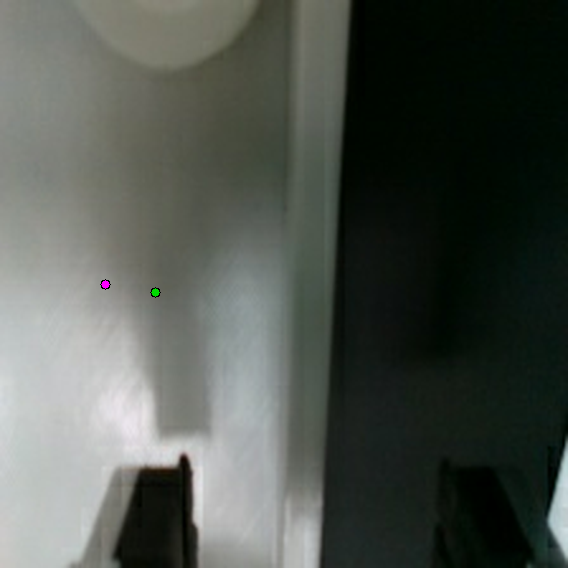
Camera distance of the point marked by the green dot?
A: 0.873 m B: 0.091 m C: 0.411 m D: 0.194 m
B
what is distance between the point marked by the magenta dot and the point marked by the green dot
0.011 m
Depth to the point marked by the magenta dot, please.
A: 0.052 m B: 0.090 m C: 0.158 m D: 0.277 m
B
